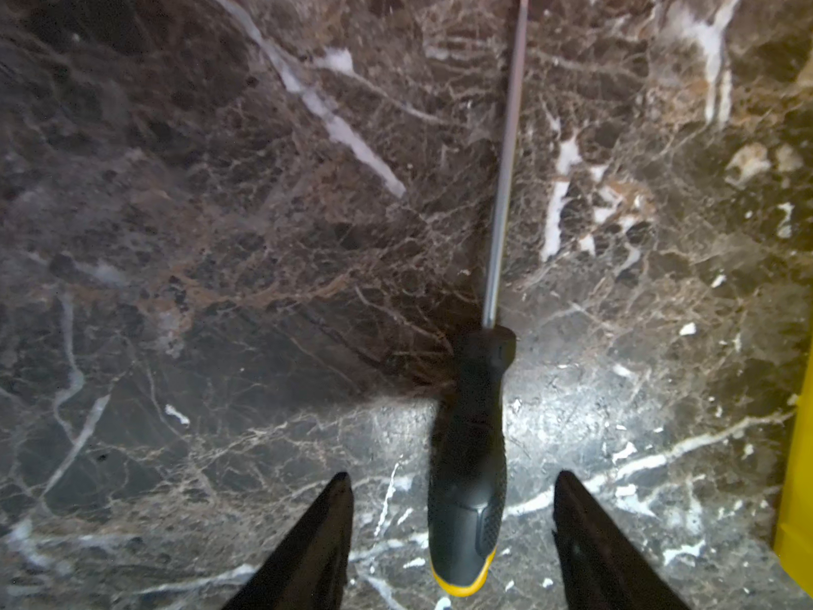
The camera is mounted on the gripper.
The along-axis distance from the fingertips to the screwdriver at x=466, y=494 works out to 6 mm.
